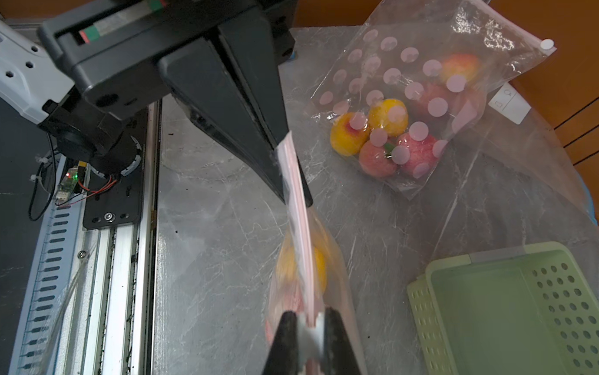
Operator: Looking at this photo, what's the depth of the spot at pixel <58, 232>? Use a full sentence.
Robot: The range from the camera to the spot at pixel <58, 232> is 41.5 cm.
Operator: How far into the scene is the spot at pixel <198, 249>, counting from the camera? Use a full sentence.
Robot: The spot at pixel <198, 249> sits 42.1 cm from the camera.
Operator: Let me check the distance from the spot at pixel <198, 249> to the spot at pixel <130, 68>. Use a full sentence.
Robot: The spot at pixel <130, 68> lies at a distance from the spot at pixel <198, 249> of about 34.9 cm.
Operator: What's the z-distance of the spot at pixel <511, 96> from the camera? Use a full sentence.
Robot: The spot at pixel <511, 96> is at a depth of 44.2 cm.
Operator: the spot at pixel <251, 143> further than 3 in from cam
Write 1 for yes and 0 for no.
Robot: 1
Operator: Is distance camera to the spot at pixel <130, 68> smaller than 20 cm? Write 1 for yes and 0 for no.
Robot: 1
